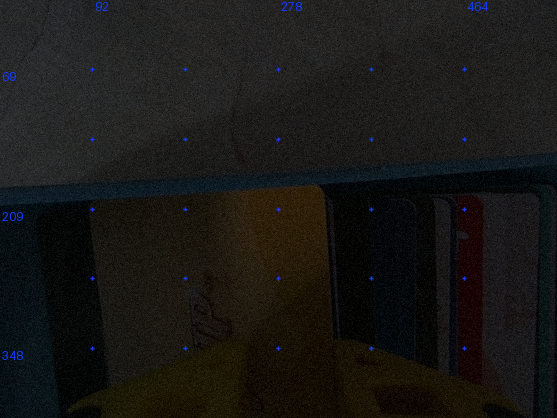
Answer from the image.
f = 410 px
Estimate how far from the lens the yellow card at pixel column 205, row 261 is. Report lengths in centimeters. 8.4
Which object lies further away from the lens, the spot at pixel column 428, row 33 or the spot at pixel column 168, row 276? spot at pixel column 428, row 33
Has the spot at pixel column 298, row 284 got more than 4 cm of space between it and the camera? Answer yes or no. yes
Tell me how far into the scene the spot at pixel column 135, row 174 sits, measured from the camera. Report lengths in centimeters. 11.0
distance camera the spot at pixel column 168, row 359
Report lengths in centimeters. 9.1
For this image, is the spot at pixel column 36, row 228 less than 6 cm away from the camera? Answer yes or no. no
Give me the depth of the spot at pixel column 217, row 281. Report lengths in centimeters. 8.5
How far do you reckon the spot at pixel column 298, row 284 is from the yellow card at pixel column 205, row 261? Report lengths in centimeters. 2.0
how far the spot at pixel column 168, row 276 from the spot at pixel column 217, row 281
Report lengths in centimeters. 1.1
